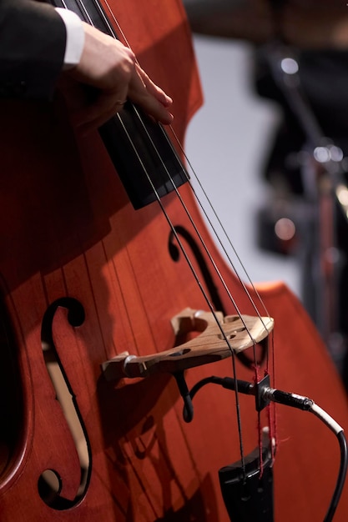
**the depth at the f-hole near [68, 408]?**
0.946 m

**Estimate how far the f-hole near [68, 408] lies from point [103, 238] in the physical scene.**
0.178 m

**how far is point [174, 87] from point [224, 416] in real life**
0.395 m

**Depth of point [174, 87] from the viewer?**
1.160 m

